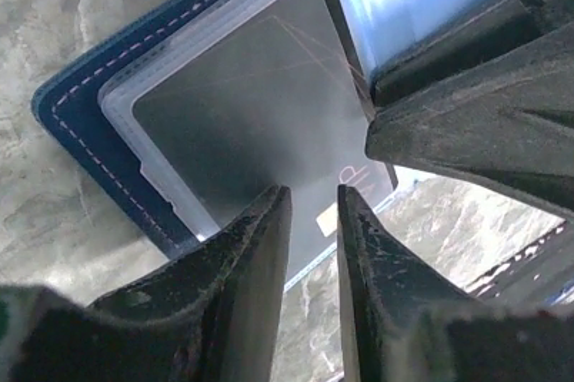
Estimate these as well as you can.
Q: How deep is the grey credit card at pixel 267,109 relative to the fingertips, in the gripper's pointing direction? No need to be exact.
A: 1 cm
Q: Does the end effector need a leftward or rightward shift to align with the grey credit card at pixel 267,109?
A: left
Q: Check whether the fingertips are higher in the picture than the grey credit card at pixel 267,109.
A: no
